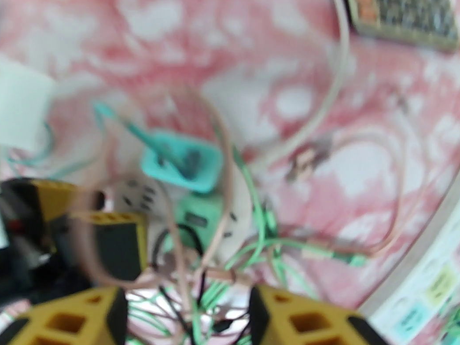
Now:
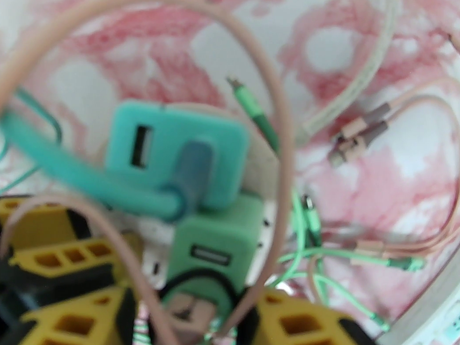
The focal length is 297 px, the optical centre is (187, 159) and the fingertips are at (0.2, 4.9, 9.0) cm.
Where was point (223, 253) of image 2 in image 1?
[203, 218]
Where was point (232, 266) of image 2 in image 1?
[207, 229]
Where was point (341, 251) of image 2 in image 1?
[293, 242]
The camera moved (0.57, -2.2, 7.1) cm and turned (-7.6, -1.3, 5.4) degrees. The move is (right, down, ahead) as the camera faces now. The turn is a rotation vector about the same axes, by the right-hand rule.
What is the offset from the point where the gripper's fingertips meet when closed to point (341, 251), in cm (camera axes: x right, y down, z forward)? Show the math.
Match in image 1: (293, 242)
Lens distortion: too large to triangulate
Estimated depth ≈ 14.3 cm
Right of the camera ≈ 8.7 cm
Down from the camera ≈ 5.2 cm
Offset = (right, down, depth) − fingertips = (8.7, 5.2, 14.3) − (0.2, 4.9, 9.0) = (8.5, 0.3, 5.3) cm
Between the fingers? no
